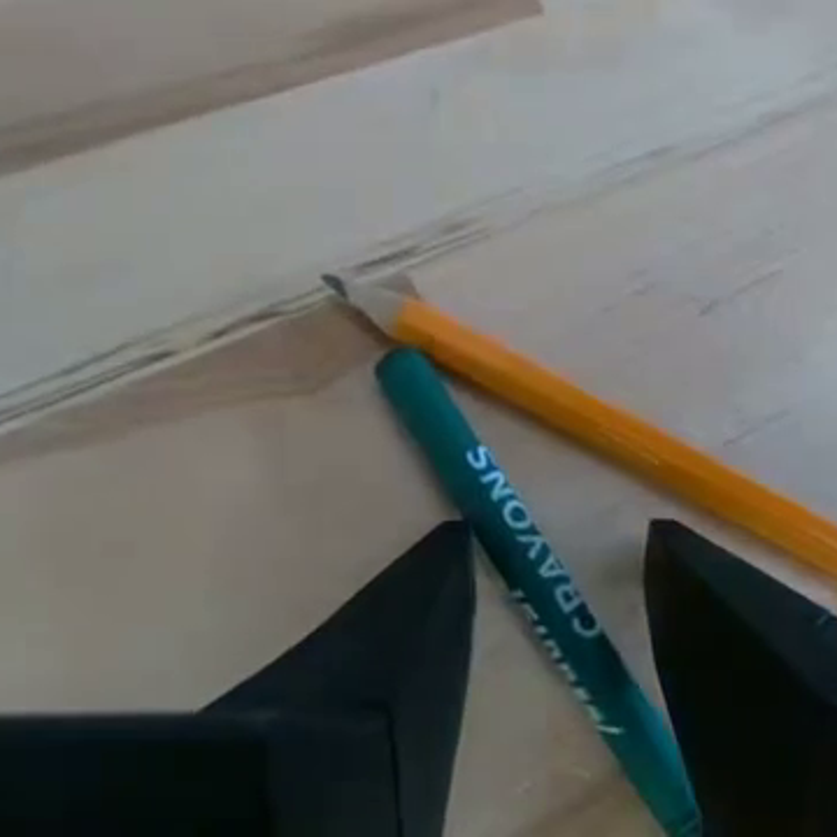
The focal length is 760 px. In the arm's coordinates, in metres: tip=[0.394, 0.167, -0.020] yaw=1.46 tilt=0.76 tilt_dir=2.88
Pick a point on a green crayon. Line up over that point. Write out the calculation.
Green crayon: pixel (508, 524)
Spot straight below the gripper: (558, 548)
Gap right in the image ~ -0.009 m
Gap up in the image ~ 0.000 m
Image right, in the arm's axes = (cos(yaw), sin(yaw)) = (cos(1.46), sin(1.46)) = (0.111, 0.994)
Image up, in the arm's axes = (-sin(yaw), cos(yaw)) = (-0.994, 0.111)
Move = gap right * image right + gap up * image up = -0.009 * (0.111, 0.994) + 0.000 * (-0.994, 0.111) = (-0.001, -0.009) m
New position = tip + move = (0.394, 0.167) + (-0.001, -0.009) = (0.393, 0.158) m
Length of the move = sqrt((-0.001)**2 + (-0.009)**2) = 0.009 m
Lined up already (within 0.02 m)? 0.009 < 0.02, so yes
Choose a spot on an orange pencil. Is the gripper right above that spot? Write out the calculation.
Orange pencil: pixel (728, 494)
Spot straight below the gripper: (558, 548)
Gap right in the image ~ 0.022 m
Gap up in the image ~ 0.005 m
Image right, in the arm's axes = (cos(yaw), sin(yaw)) = (cos(1.46), sin(1.46)) = (0.111, 0.994)
Image up, in the arm's axes = (-sin(yaw), cos(yaw)) = (-0.994, 0.111)
Move = gap right * image right + gap up * image up = 0.022 * (0.111, 0.994) + 0.005 * (-0.994, 0.111) = (-0.003, 0.022) m
New position = tip + move = (0.394, 0.167) + (-0.003, 0.022) = (0.391, 0.189) m
Length of the move = sqrt((-0.003)**2 + 0.022**2) = 0.022 m
Lined up (within 0.02 m)? 0.022 >= 0.02, so no
